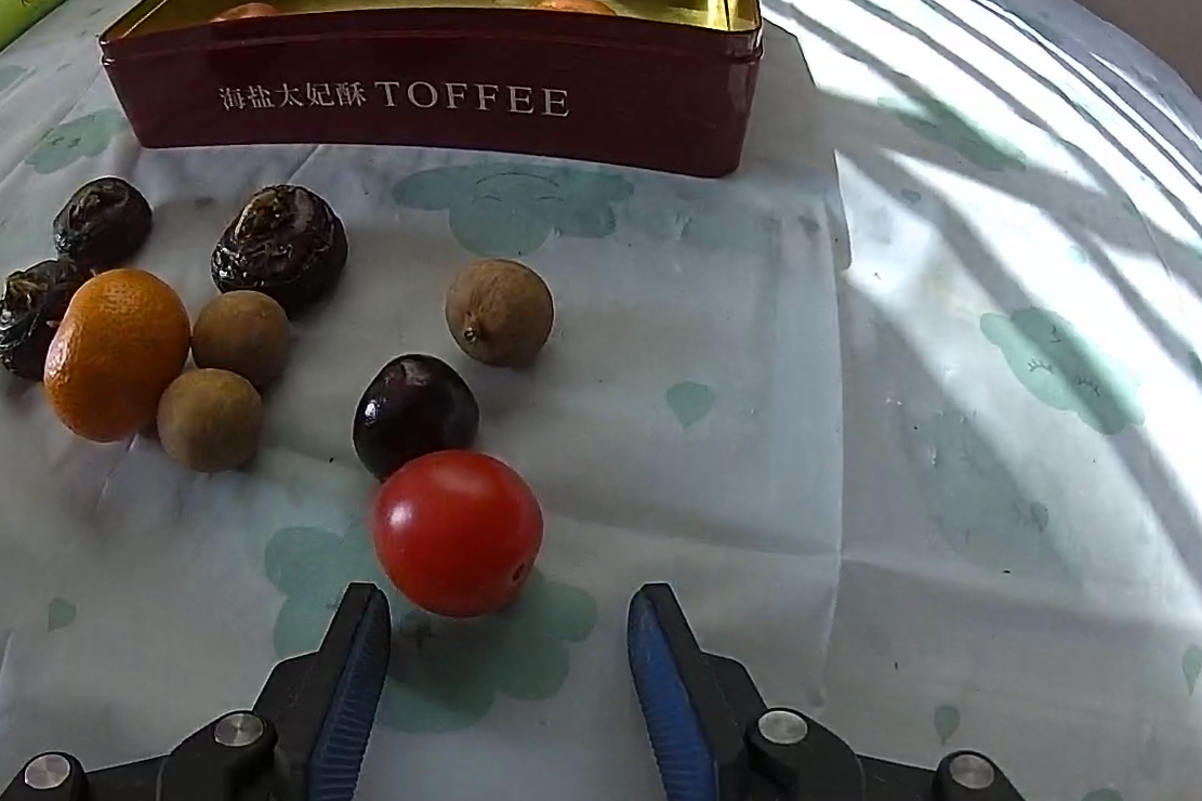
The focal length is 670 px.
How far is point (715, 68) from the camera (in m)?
0.160
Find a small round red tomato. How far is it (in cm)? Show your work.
Position in the image: (453, 519)
Endpoints: (374, 505), (534, 559)
Apparent span = √((534 − 374)² + (559 − 505)²) = 169 px
Real span ≈ 3.0 cm
Distance = focal length × real span / apparent span = 670 × 3.0 / 169 = 11.9 cm
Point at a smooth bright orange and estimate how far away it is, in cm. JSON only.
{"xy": [122, 338], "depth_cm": 13.0}
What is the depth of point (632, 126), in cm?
18.3
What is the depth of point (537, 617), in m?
0.127
